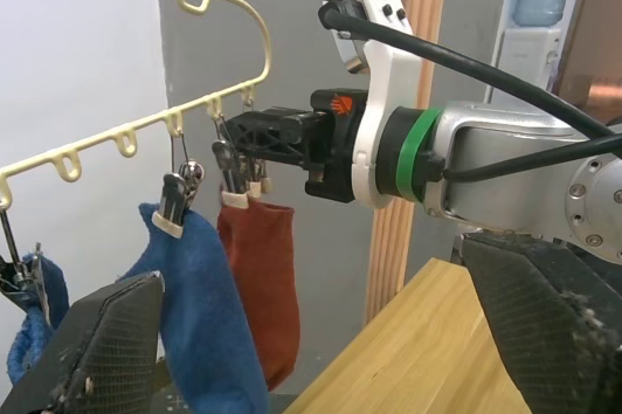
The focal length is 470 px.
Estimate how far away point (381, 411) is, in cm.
42.4
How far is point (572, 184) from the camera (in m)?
0.195
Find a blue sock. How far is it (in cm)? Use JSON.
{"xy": [189, 271], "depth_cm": 27.4}
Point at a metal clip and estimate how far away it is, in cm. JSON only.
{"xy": [179, 186], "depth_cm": 26.0}
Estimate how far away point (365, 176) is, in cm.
24.2
